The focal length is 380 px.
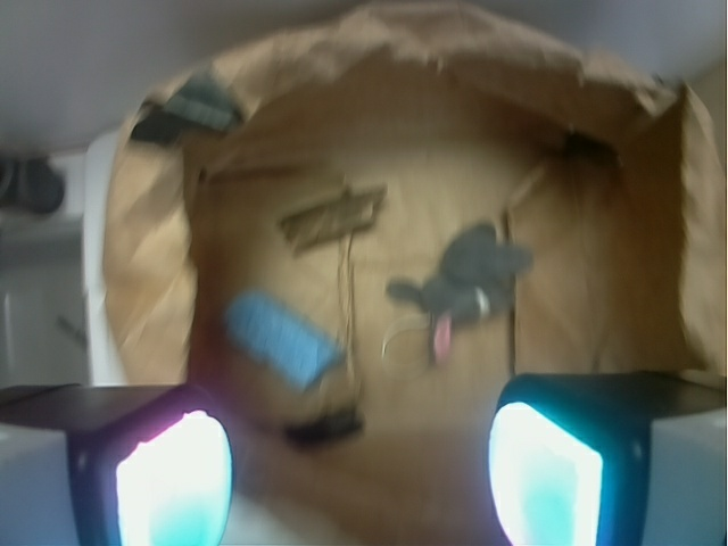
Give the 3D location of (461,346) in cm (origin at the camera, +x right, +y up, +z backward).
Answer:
(7.1, -4.2, -22.9)

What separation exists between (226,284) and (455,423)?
16.6 centimetres

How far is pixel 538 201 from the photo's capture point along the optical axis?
0.738ft

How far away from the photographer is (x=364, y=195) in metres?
0.235

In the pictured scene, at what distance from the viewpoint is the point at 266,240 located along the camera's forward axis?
238 millimetres

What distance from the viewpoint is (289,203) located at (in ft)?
0.778

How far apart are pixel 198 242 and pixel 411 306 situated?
13.9 cm

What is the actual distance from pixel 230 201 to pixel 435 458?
0.672ft

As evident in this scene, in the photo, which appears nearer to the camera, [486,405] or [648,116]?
[648,116]

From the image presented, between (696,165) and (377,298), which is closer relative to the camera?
(696,165)

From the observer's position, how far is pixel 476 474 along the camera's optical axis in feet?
0.741

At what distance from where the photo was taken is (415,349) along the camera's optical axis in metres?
0.231

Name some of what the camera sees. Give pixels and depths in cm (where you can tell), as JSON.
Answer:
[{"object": "gray animal", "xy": [464, 278]}, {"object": "paper bag", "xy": [148, 217], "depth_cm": 13.9}]

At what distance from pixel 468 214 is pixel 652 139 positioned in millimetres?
104

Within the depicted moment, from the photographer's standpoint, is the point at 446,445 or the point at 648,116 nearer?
the point at 648,116

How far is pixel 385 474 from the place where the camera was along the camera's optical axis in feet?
0.740

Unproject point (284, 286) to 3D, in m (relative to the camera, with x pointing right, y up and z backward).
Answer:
(-0.038, -0.005, -0.236)

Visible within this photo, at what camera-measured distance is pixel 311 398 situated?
0.751ft
